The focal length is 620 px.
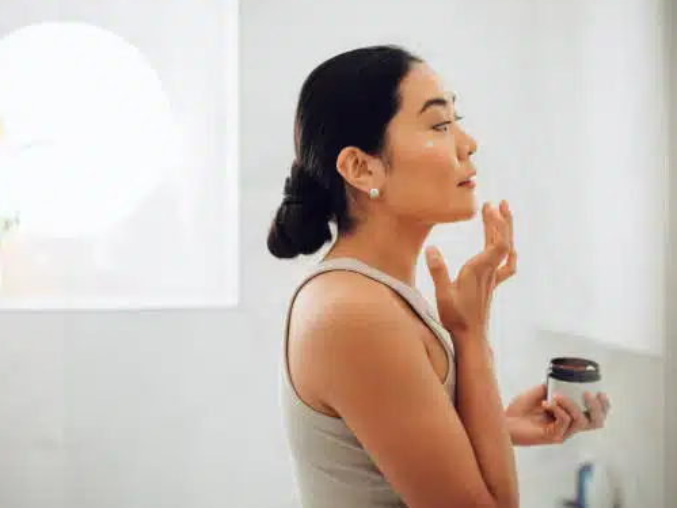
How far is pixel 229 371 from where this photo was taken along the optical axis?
4.70 ft

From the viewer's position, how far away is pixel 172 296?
1653 mm

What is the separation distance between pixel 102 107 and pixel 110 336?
25.4 inches

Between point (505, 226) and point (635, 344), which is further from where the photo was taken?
point (635, 344)

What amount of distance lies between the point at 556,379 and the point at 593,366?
51 mm

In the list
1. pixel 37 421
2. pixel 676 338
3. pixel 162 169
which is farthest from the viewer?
pixel 162 169

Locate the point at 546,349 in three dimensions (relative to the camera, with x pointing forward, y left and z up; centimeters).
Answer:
(149, -50, -23)

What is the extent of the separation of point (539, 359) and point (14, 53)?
5.14 ft

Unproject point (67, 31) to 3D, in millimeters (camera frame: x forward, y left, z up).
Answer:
(1647, 727, 595)

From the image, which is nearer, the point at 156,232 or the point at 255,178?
the point at 255,178

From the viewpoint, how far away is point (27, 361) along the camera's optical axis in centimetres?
140

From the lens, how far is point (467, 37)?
58.5 inches

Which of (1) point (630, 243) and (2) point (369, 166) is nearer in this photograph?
(2) point (369, 166)

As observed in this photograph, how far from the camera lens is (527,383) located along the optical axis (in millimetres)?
1510

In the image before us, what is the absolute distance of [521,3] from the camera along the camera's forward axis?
1.50m

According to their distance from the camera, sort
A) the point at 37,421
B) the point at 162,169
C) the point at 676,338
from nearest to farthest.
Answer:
the point at 676,338, the point at 37,421, the point at 162,169

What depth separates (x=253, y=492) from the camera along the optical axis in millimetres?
1450

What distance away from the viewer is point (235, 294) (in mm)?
1471

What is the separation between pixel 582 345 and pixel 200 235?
3.28ft

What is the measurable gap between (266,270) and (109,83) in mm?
716

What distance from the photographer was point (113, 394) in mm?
1415

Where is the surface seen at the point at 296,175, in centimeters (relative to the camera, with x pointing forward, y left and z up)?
(79, 5, 10)

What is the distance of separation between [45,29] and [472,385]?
1.53 meters
